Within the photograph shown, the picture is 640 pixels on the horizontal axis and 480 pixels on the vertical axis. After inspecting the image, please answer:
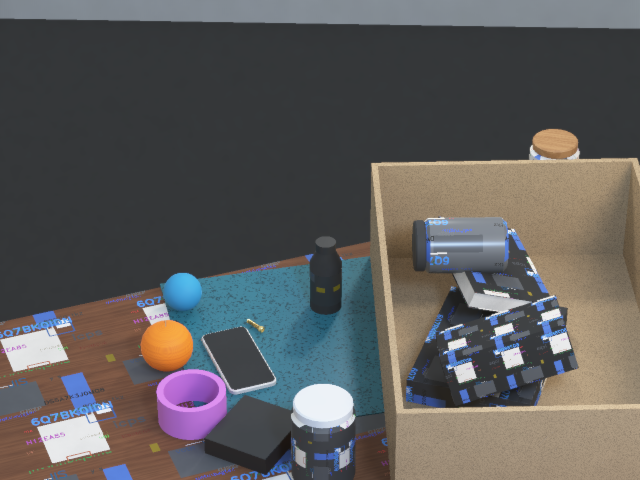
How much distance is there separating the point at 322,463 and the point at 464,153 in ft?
8.273

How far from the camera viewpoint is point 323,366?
2.777 metres

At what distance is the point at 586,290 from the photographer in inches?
115.37

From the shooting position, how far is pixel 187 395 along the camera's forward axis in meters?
2.705

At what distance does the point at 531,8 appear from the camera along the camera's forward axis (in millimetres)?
5507

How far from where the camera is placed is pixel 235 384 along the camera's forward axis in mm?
2729

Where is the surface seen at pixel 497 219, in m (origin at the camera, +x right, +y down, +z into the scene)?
(0.250, -0.029, 2.747)

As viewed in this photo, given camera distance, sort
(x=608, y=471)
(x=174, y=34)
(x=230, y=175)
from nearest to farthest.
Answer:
(x=608, y=471) → (x=230, y=175) → (x=174, y=34)

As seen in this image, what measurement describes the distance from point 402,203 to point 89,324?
0.505 metres

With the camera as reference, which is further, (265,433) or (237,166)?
(237,166)

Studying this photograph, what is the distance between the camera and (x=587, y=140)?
5011 millimetres

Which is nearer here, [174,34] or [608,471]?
[608,471]

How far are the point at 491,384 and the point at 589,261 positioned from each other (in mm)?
471

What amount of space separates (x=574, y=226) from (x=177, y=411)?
0.731 metres

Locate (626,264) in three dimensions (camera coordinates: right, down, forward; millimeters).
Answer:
(469, 38, 2982)

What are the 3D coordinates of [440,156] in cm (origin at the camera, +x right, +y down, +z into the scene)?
(30.6, -21.2, 494.7)

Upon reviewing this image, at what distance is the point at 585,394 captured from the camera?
8.923ft

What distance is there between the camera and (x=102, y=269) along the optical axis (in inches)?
178.26

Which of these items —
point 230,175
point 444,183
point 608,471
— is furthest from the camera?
point 230,175

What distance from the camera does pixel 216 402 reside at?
2.632 meters

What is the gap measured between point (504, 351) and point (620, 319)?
35.5cm

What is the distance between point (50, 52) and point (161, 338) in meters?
2.821

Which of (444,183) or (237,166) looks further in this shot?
(237,166)
